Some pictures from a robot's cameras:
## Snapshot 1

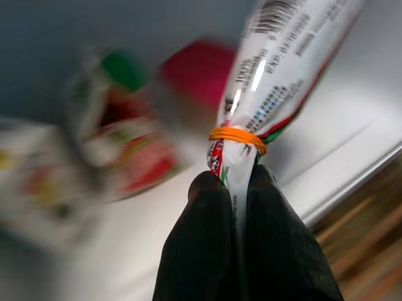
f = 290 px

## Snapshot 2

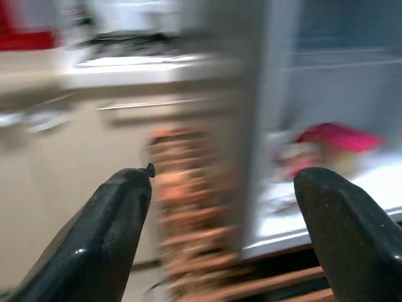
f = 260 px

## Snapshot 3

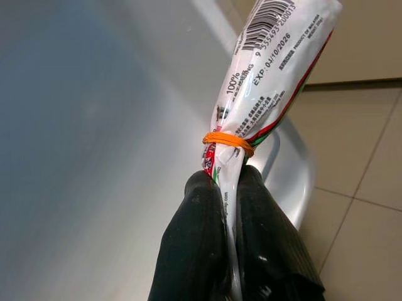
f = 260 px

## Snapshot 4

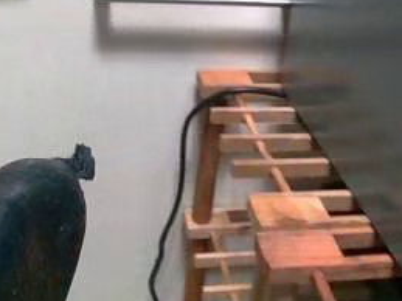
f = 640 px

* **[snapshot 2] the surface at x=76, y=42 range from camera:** 35 inches
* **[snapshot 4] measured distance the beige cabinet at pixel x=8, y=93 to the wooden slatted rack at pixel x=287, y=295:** 13 inches
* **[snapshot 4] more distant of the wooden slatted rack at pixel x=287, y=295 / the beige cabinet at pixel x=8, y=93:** The beige cabinet
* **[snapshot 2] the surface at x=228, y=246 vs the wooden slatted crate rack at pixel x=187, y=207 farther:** The wooden slatted crate rack at pixel x=187, y=207
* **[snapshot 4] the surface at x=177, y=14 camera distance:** 23 inches
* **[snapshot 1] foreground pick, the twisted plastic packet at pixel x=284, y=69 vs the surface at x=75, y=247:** The twisted plastic packet at pixel x=284, y=69
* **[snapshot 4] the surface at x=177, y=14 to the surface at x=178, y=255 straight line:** 11 inches
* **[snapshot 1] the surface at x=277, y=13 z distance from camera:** 4 inches
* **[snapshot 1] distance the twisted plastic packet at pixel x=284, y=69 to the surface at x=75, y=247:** 7 inches
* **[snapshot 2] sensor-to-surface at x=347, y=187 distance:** 3 inches
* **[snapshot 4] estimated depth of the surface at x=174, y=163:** 26 inches
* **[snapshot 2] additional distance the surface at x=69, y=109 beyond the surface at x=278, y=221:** 10 inches
